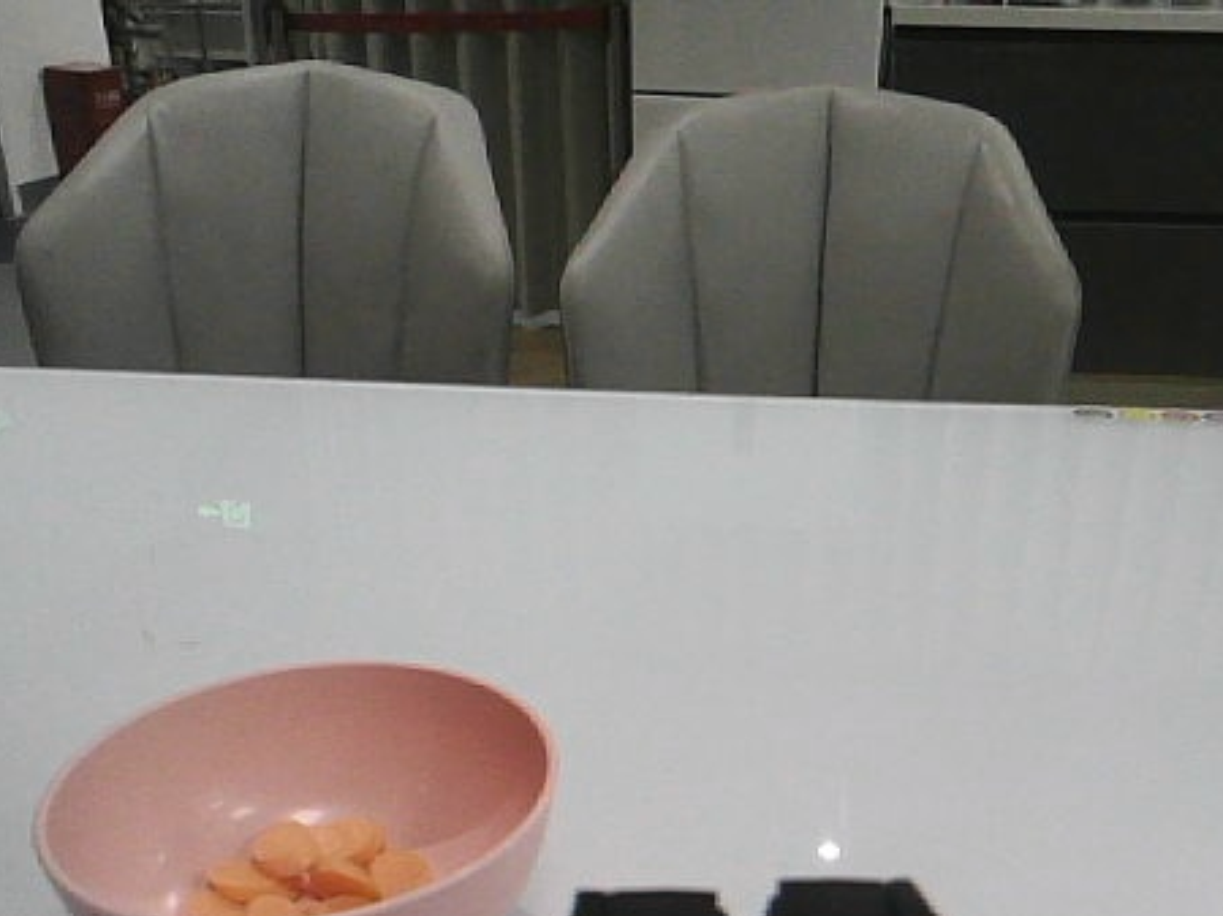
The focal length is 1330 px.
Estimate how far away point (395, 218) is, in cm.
132.4
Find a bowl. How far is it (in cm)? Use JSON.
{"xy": [425, 748], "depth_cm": 42.2}
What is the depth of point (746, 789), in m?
0.469
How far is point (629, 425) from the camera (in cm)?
85.3
